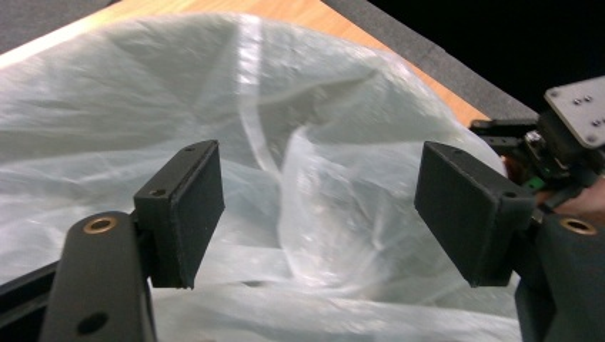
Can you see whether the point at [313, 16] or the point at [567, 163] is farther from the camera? The point at [313, 16]
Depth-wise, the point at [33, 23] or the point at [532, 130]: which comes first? The point at [532, 130]
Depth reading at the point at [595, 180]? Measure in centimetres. 24.7 cm
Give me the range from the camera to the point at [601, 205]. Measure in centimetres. 27.6 cm
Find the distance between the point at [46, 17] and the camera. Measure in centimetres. 109.9 cm
